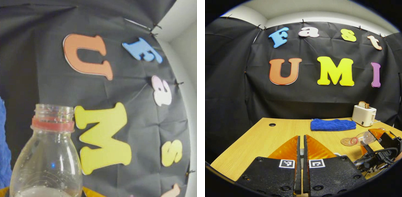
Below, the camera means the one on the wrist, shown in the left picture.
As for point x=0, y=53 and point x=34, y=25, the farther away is point x=34, y=25.
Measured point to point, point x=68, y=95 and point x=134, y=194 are 0.726 m apart.
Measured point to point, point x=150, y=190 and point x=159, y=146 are 0.325 m apart.
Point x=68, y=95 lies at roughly 0.724 m from the camera.
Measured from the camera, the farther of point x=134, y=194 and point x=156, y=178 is point x=156, y=178.
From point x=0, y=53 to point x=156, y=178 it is 1.242 m.
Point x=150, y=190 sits 0.778 m from the camera.
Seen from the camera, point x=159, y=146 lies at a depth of 0.934 m.
